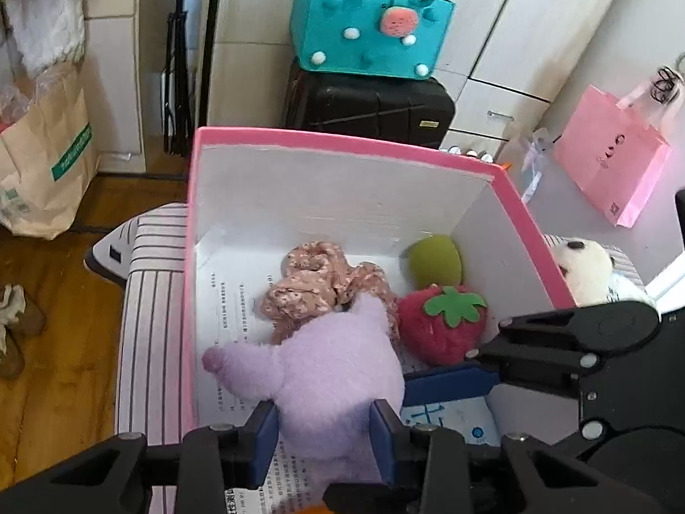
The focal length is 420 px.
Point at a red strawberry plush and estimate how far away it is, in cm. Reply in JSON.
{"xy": [442, 325], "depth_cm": 26.3}
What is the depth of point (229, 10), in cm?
70.9
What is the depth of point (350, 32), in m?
0.654
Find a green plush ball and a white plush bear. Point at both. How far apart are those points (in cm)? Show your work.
Green plush ball: pixel (434, 260), depth: about 30.5 cm
White plush bear: pixel (585, 271), depth: about 30.7 cm
Difference in the image plane: about 14.2 cm
Depth difference = 30.7 - 30.5 = 0.2 cm
Distance = sqrt(difference in the image plane^2 + depth difference^2) = sqrt(14.2^2 + 0.2^2) = 14.2 cm
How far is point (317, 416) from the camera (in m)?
0.147
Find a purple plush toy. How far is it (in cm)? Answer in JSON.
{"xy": [336, 375], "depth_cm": 15.6}
